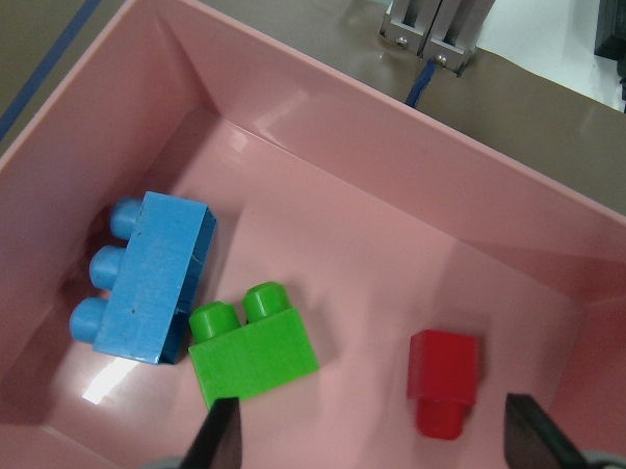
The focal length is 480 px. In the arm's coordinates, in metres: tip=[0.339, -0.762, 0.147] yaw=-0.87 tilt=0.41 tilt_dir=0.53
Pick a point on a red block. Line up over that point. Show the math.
Red block: at (442, 380)
Going straight down, the gripper lands at: (339, 404)
Gap right in the picture ≈ 0.057 m
Gap up in the picture ≈ 0.013 m
Picture right, in the arm's axes = (cos(yaw), sin(yaw)) = (cos(-0.87), sin(-0.87)) = (0.645, -0.764)
Picture up, in the arm's axes = (-sin(yaw), cos(yaw)) = (0.764, 0.645)
Move = gap right × picture right + gap up × picture up = 0.057 × (0.645, -0.764) + 0.013 × (0.764, 0.645) = (0.047, -0.035) m
Goal = tip + move = (0.339, -0.762) + (0.047, -0.035) = (0.386, -0.797) m
Distance to move = √(0.047² + (-0.035)²) = 0.059 m
Lined up to begin with (within 0.02 m)? 0.059 ≥ 0.02, so no
